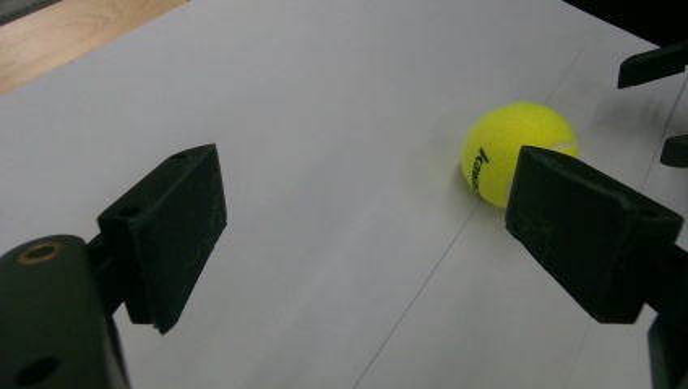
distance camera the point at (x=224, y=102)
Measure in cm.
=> Somewhere near 26.1 centimetres.
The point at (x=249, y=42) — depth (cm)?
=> 29.5 centimetres.
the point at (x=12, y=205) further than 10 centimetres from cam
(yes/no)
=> yes
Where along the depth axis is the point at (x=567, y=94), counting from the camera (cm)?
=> Roughly 31.0 centimetres.
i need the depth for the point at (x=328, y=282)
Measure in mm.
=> Depth: 204 millimetres.
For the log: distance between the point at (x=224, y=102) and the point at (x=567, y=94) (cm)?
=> Roughly 29.2 centimetres in a straight line.
